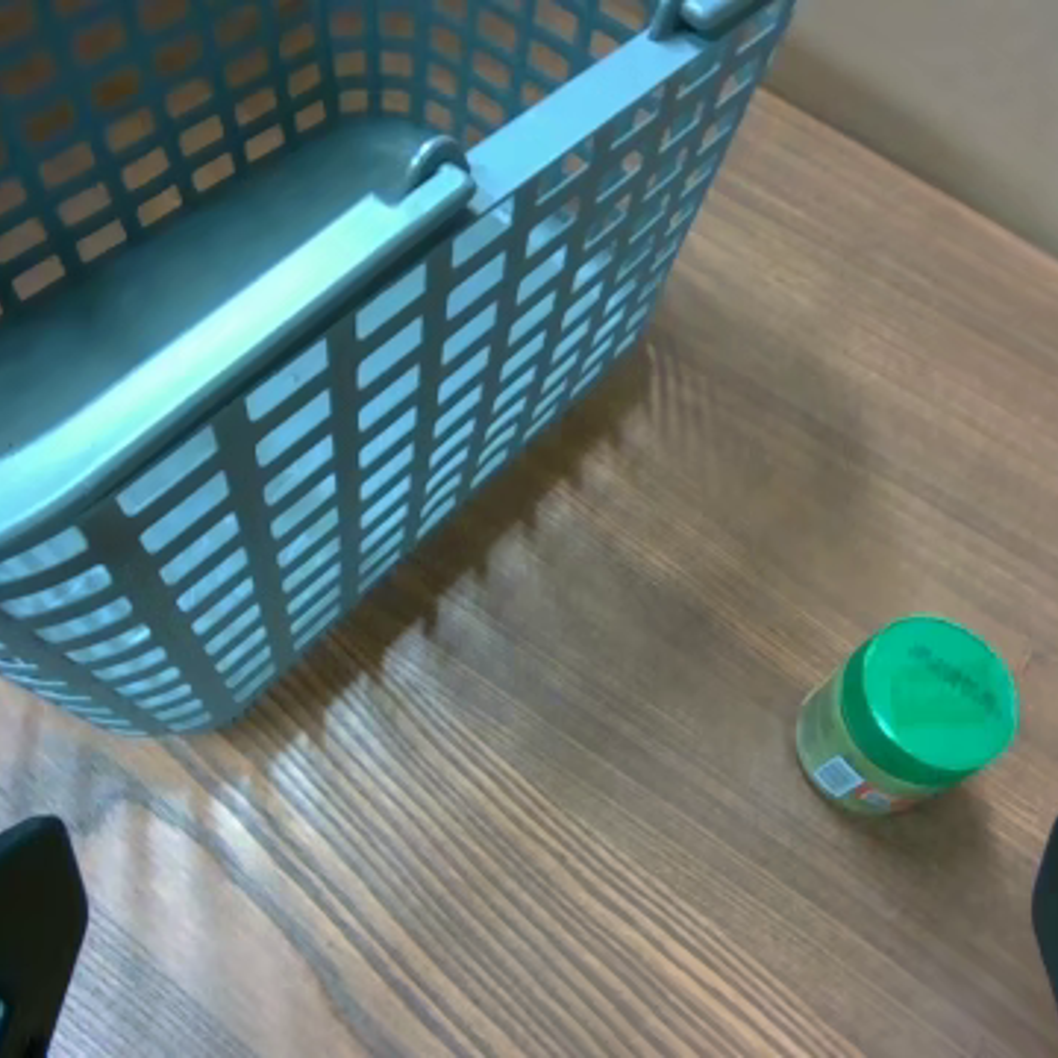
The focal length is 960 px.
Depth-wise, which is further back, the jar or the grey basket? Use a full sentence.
From the camera's viewpoint, the farther of the jar and the grey basket is the grey basket.
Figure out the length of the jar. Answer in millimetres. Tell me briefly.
The longest measurement of the jar is around 97 mm.
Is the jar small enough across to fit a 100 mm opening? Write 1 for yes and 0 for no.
1
